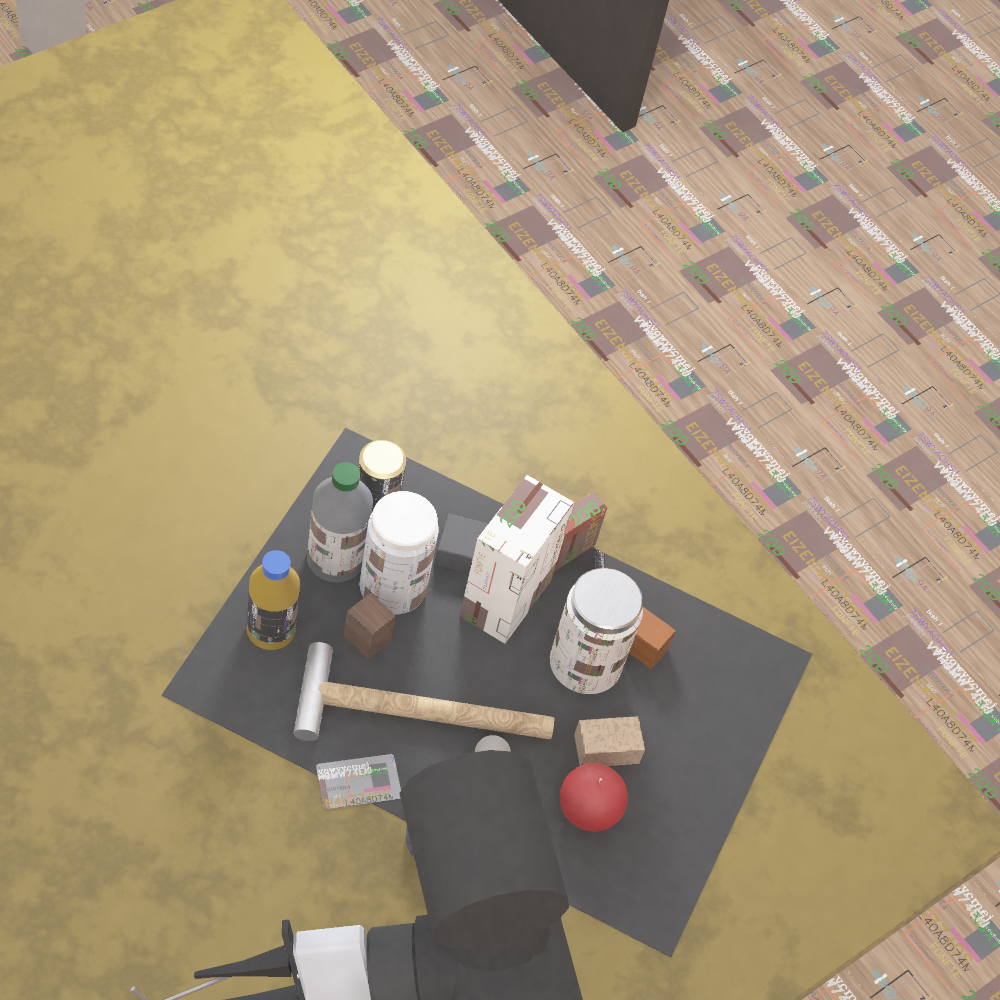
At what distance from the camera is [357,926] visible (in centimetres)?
167.7

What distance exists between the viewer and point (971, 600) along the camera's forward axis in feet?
10.971

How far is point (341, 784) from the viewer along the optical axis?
7.213 ft

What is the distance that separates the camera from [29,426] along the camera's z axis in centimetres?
240.4

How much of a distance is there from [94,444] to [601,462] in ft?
1.998

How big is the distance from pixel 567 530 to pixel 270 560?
1.166ft

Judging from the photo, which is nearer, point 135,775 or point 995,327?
point 135,775

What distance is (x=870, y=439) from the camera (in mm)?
3503

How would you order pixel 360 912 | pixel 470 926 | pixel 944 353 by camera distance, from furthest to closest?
1. pixel 944 353
2. pixel 360 912
3. pixel 470 926

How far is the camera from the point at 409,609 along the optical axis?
2.320m

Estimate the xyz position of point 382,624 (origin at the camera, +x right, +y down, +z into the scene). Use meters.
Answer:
(-0.130, 0.138, 2.251)

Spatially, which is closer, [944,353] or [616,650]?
[616,650]

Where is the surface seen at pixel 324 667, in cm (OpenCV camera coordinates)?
(-19.4, 18.5, 224.9)

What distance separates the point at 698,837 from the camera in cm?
222.1

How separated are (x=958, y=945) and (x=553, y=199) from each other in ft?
4.975

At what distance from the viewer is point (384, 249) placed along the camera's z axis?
2629 millimetres

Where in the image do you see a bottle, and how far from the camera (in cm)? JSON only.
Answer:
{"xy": [273, 602], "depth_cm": 219.7}

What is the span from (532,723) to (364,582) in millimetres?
251

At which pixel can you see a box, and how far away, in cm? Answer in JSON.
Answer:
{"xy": [515, 558], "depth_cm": 219.0}
